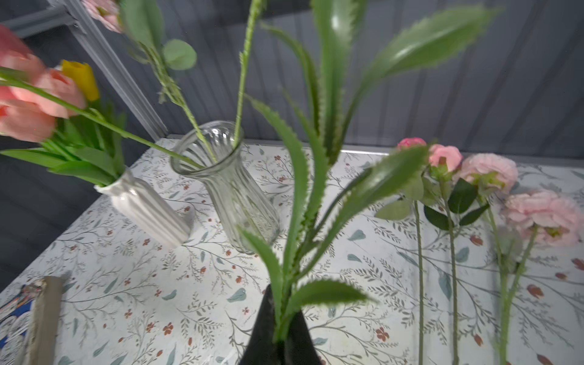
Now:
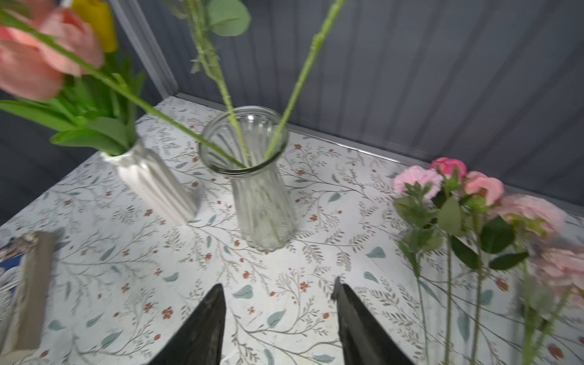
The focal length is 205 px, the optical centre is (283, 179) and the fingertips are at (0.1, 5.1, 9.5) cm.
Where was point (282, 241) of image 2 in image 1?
[268, 241]
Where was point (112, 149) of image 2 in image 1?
[103, 180]
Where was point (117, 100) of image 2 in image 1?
[101, 135]
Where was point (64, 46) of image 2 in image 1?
[52, 94]
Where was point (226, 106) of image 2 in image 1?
[193, 125]
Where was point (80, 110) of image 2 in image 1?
[70, 145]
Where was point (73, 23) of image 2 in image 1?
[59, 78]
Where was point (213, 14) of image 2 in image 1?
[168, 54]
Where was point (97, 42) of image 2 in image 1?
[79, 89]
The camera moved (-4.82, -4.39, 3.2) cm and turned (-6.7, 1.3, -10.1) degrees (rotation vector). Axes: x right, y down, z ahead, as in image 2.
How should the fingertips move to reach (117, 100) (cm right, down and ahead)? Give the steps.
Match in image 1: (101, 135)
Lens distortion: small, but non-square pixels can throw off triangulation
Depth ≈ 21.9 cm
Right of the camera ≈ -17.8 cm
Down from the camera ≈ -7.8 cm
From the fingertips = (right, down, depth) − fingertips = (-17.8, -7.8, 21.9) − (0.1, 5.1, 9.5) = (-17.9, -12.9, 12.4) cm
If I closed now, would that point be between the fingertips? no
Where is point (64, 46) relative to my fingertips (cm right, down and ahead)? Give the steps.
Match in image 1: (52, 94)
Lens distortion: small
Without the rotation = (52, 94) rotated by (6.7, -1.3, 10.1) degrees = (47, 17)
Parallax in y = 17 − 46 = -29 px
Pixels from centre = 17 − 179 = -162 px
Depth = (focal length × move down − pixels from centre × move ahead) ÷ parallax = (205 × (-4.39) − (-162) × 3.2) ÷ (-29) = (-899.95 − (-518.4)) ÷ (-29) = -381.55 ÷ (-29) = 13.2 cm
Right of the camera ≈ -14.2 cm
Down from the camera ≈ -8.0 cm
From the fingertips = (right, down, depth) − fingertips = (-14.2, -8.0, 13.2) − (0.1, 5.1, 9.5) = (-14.3, -13.1, 3.7) cm
If I closed now, would that point be between the fingertips? no
